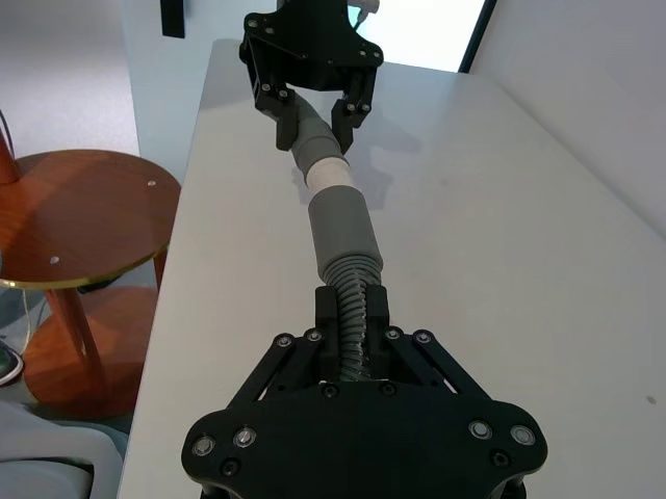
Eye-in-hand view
Is it the case that the round wooden side table at (x=73, y=218) is closer to the camera than the point at (x=106, y=404)? Return a boolean. -> True
How far back from the lens is the point at (x=44, y=171)? -> ~913mm.
distance camera the point at (x=329, y=320) -> ~158mm.
From the camera's point of view, which is nearer: the point at (x=263, y=243) or the point at (x=409, y=41)? -> The point at (x=263, y=243).
Would the point at (x=583, y=105) be farther from the viewpoint than the point at (x=4, y=155)? Return a boolean. -> False
Any idea how far the point at (x=106, y=404) is from the round wooden side table at (x=73, y=218)? -> ~555mm.
